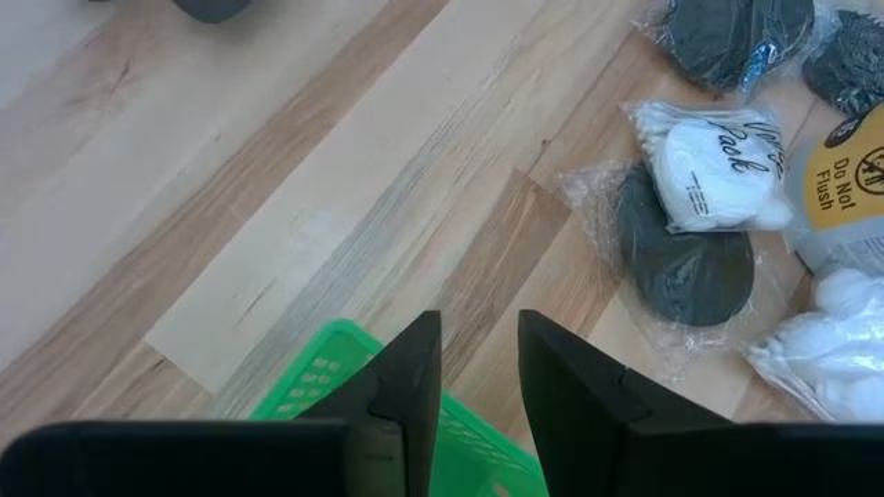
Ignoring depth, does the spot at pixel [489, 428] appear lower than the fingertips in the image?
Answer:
Yes.
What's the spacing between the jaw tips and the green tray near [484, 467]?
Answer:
Distance is 130 millimetres.
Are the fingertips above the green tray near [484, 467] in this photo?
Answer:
Yes.
